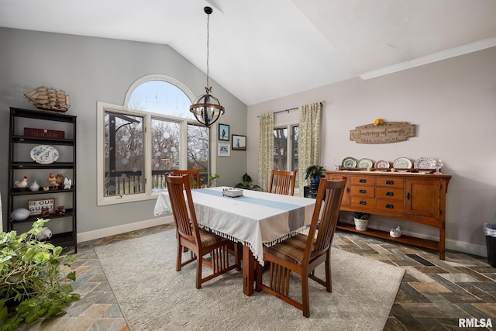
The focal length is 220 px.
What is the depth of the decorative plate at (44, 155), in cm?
278.9
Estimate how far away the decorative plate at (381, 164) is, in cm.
346.9
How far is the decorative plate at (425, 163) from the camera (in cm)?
307.1
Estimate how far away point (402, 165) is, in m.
3.27
